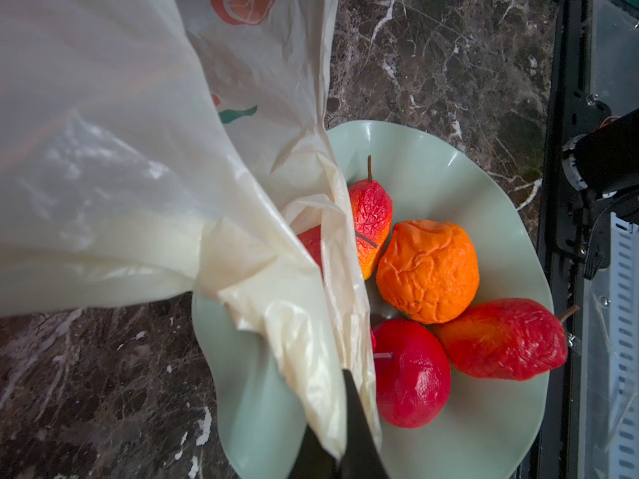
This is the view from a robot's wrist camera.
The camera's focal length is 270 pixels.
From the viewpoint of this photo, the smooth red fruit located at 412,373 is 6.2 inches away.
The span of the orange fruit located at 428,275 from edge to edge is 2.5 inches.
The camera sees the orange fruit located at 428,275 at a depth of 6.6 inches.
